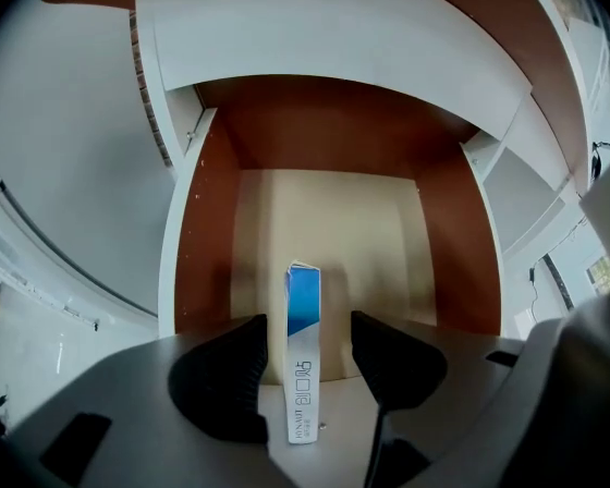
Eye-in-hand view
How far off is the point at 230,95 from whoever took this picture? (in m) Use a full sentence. The camera is separated from the point at 230,95 by 0.098m.
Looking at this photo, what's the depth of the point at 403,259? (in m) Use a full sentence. The point at 403,259 sits 0.202m from the camera.
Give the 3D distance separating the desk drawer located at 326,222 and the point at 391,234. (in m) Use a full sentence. The real-world distance between the desk drawer located at 326,222 and the point at 391,234 is approximately 0.093m.
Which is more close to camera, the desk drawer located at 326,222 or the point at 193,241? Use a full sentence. Between the desk drawer located at 326,222 and the point at 193,241, the one more in the foreground is the point at 193,241.
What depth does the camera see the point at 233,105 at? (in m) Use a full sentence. The depth of the point at 233,105 is 0.109m.
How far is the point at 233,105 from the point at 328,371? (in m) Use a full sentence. The Euclidean distance from the point at 233,105 to the point at 328,371 measures 0.290m.
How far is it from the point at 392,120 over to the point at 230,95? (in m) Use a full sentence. A straight line from the point at 392,120 to the point at 230,95 would be 0.148m long.
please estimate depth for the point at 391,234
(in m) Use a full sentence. The estimated depth of the point at 391,234 from the camera is 0.208m.
